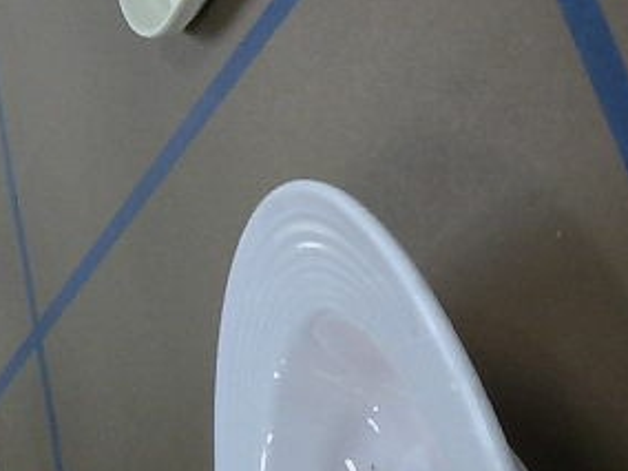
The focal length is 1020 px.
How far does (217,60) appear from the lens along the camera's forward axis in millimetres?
367

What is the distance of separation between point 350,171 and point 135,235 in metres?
0.167

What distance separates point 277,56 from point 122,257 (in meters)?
0.156

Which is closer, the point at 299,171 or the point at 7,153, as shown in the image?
the point at 299,171

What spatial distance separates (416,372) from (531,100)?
7.5cm

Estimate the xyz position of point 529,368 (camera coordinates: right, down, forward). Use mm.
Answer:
(50, 31, 236)

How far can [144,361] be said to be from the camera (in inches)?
17.21

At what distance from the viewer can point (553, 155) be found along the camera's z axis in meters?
0.225

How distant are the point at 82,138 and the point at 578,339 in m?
0.319

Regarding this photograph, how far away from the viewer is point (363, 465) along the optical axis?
10.45 inches

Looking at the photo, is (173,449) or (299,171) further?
(173,449)

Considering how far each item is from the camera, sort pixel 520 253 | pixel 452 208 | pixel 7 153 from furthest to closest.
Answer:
1. pixel 7 153
2. pixel 452 208
3. pixel 520 253

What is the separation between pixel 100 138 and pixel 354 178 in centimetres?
20.4

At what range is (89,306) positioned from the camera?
49.1 centimetres

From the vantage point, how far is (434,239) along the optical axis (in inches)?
10.43

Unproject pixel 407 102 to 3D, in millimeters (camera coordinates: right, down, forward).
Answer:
(25, -36, 272)

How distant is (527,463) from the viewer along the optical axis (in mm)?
239

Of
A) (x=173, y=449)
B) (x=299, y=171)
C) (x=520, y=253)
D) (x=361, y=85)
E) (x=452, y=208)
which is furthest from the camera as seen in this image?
(x=173, y=449)

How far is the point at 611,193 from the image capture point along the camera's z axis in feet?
0.694

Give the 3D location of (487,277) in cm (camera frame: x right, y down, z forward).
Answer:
(4.2, 1.0, 24.7)

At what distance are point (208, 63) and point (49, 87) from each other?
0.580 feet

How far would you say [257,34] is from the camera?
0.342m

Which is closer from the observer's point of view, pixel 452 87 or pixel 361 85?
pixel 452 87
